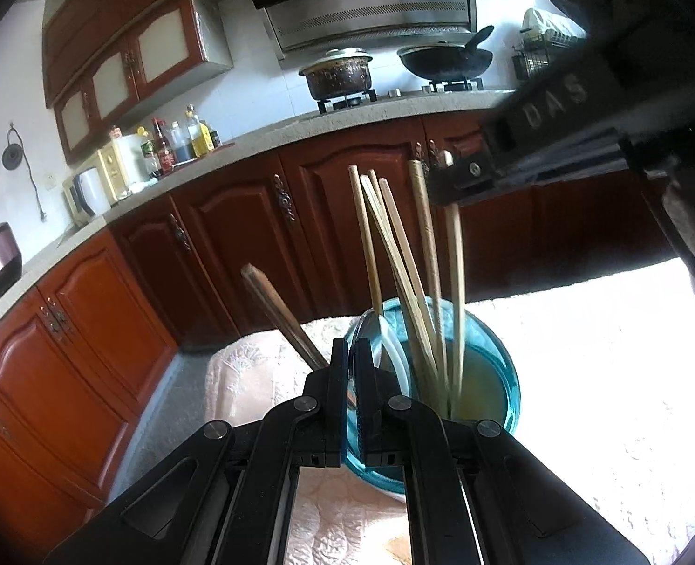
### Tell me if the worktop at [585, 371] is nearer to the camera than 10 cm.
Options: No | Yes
No

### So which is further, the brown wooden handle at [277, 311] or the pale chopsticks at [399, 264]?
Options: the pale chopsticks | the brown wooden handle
the pale chopsticks

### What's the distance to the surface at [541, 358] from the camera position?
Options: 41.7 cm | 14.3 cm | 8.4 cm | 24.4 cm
24.4 cm

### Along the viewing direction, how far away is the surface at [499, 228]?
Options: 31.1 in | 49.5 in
31.1 in

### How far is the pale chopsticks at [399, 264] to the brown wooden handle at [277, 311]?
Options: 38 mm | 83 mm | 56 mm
83 mm

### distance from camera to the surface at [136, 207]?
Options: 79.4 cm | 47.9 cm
79.4 cm

